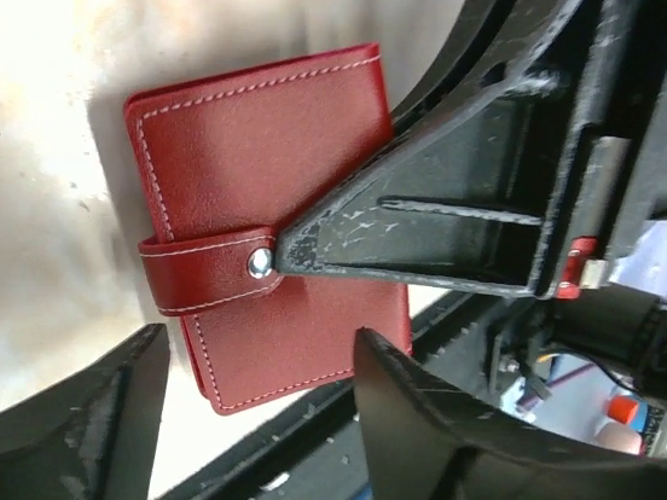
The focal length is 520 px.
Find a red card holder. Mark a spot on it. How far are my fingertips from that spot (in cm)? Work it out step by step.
Where the fingertips would meet: at (257, 342), depth ≈ 14.9 cm
Red card holder: at (250, 138), depth ≈ 14.4 cm
Ahead = object depth - fingertip depth = 14.4 - 14.9 = -0.5 cm
Right of the fingertips ≈ -0.2 cm
Down from the fingertips ≈ -5.7 cm
Total distance = sqrt(ahead^2 + right^2 + down^2) = sqrt((-0.5)^2 + (-0.2)^2 + (-5.7)^2) = 5.7 cm
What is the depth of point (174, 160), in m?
0.14
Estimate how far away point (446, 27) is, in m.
0.22
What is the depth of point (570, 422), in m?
0.57
